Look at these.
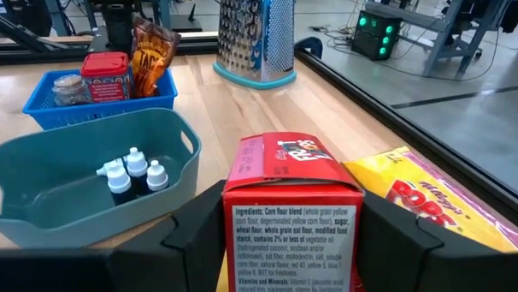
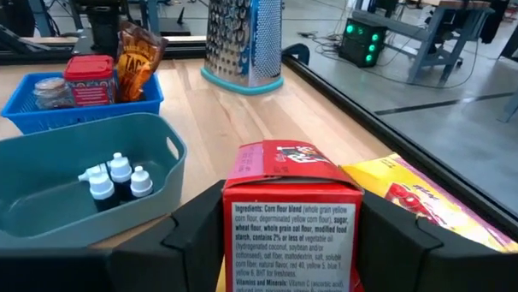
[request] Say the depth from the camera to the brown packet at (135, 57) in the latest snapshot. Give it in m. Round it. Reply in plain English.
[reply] 0.35 m or so.
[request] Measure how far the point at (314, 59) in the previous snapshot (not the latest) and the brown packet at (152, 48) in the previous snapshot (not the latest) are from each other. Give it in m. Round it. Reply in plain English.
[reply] Around 0.36 m, point to point.
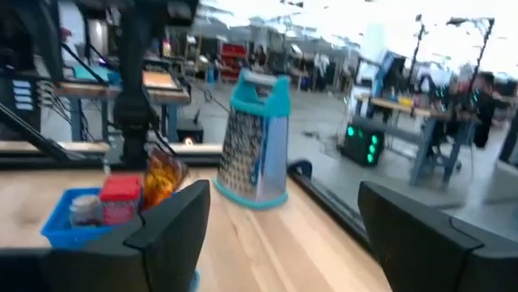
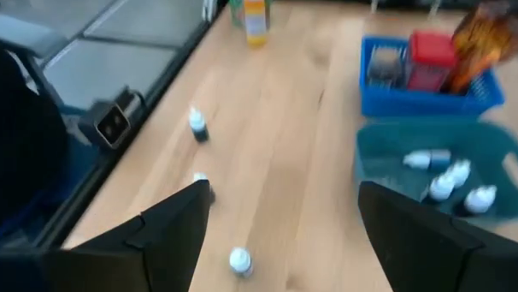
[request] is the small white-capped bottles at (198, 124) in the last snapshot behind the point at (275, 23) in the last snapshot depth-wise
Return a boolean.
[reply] False
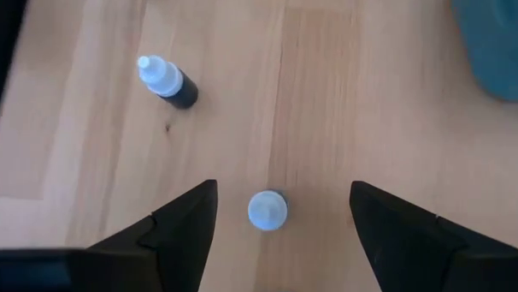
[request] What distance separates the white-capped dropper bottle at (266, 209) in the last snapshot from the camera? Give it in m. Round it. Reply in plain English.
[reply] That's 0.12 m.
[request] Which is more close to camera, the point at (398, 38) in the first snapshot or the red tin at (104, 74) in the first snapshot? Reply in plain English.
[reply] The red tin at (104, 74) in the first snapshot is closest.
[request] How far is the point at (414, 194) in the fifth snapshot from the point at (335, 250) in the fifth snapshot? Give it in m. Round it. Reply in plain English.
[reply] Approximately 0.05 m.
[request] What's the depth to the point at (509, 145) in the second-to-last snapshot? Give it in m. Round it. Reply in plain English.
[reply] Somewhere near 0.27 m.
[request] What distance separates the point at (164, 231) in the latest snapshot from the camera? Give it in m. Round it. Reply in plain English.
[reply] 0.07 m, roughly.
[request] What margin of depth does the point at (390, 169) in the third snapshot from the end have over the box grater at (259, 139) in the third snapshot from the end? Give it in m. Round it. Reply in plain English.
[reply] Roughly 3.03 m.
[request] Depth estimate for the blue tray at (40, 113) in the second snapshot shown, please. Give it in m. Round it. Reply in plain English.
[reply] That's 0.28 m.
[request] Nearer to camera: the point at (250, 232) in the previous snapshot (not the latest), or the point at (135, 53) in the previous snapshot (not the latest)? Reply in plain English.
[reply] the point at (250, 232) in the previous snapshot (not the latest)
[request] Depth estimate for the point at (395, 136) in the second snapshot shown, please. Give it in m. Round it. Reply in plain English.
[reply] About 0.37 m.
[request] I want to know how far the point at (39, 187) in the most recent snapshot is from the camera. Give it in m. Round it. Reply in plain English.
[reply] Approximately 0.18 m.
